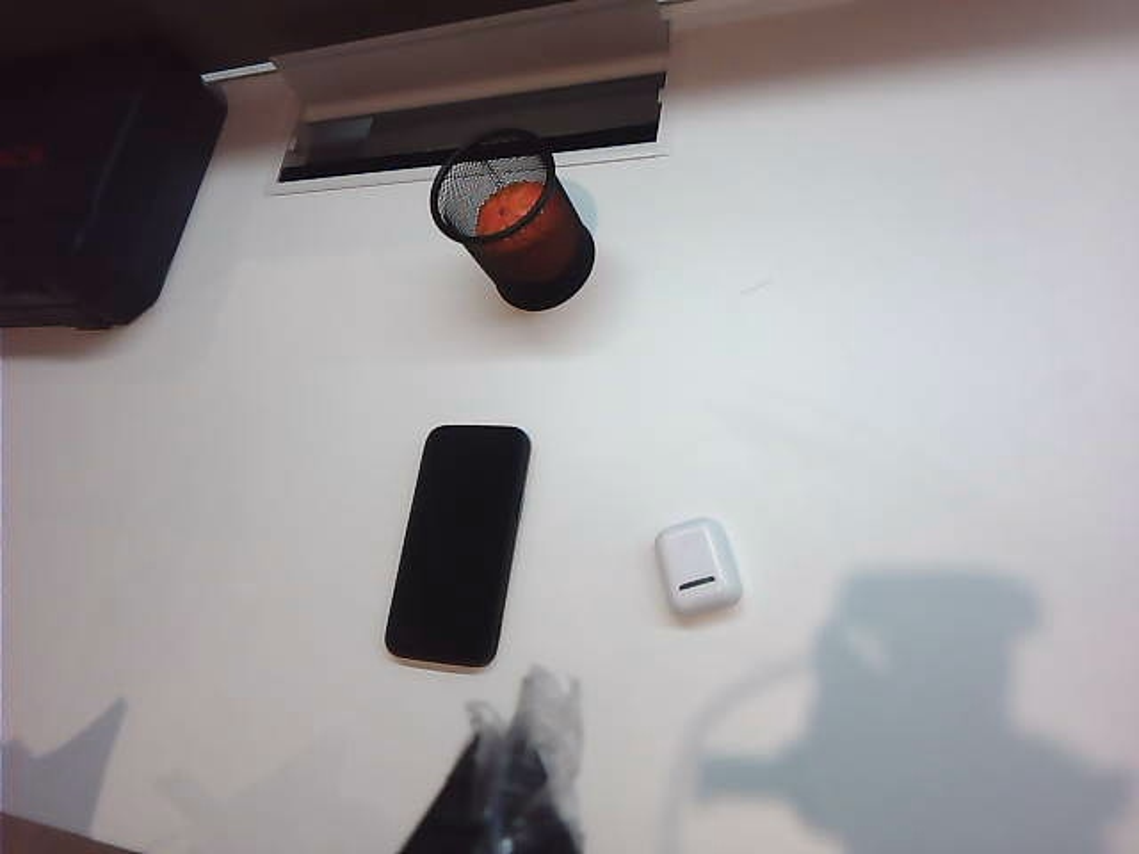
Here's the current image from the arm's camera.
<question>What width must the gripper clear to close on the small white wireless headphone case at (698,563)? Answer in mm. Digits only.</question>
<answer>43</answer>
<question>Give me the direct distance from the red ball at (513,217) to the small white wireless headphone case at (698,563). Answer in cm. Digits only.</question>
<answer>26.4</answer>
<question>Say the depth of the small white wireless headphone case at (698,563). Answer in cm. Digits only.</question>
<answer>47.8</answer>
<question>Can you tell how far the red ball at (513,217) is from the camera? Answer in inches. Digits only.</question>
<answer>21.9</answer>
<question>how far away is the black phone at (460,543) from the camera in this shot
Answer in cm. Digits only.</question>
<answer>55.0</answer>
